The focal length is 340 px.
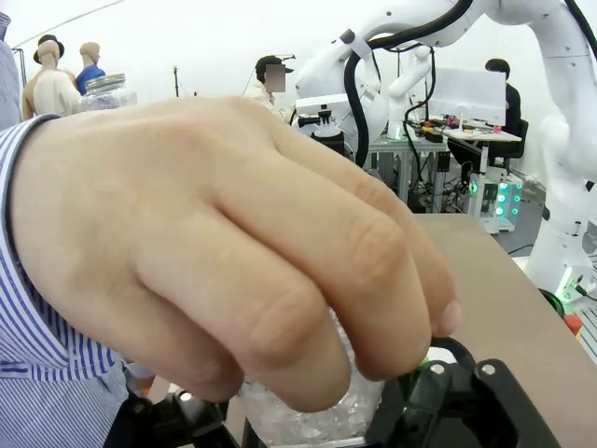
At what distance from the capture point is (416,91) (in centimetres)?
226.0

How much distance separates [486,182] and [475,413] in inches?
107.89

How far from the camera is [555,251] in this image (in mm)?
596

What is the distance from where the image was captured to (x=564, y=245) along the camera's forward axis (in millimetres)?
576

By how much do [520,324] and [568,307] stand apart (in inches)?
12.81

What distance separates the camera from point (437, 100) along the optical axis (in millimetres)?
2205

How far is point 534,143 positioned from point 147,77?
468.9 centimetres

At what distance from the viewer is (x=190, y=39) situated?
3.237m

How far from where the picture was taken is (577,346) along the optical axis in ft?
1.211

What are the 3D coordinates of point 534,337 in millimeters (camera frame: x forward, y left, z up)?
(403, -337, -140)

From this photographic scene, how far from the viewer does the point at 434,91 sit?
2.190 m

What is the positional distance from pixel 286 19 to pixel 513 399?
402.6cm

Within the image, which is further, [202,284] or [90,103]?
[90,103]

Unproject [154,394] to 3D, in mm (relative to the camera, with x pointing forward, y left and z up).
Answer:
(348, 183, -183)

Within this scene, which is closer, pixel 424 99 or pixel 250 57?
pixel 424 99

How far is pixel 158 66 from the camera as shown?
3366 mm

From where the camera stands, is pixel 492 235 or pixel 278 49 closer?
pixel 492 235
